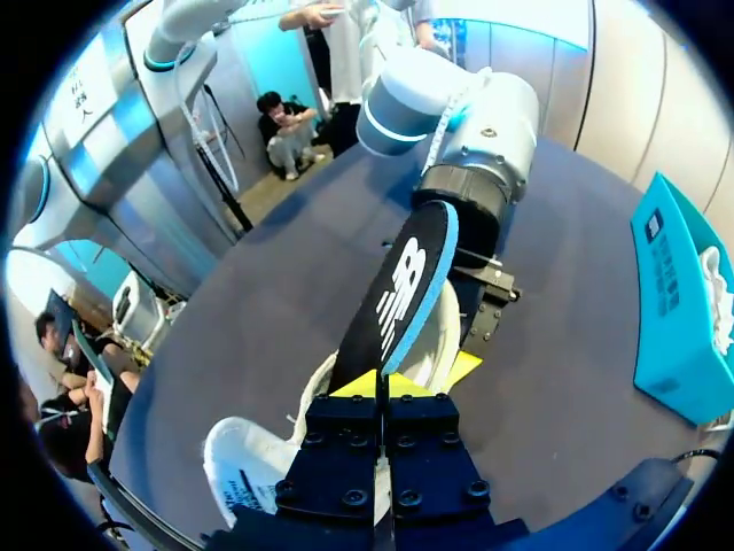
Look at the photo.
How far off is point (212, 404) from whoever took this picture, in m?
0.223 meters.
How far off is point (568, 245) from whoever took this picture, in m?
0.283 meters.
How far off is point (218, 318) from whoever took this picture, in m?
0.292 meters.
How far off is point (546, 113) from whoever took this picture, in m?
1.050 meters.
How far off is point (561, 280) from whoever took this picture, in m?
0.256 meters.
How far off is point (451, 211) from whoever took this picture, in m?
0.113 meters.
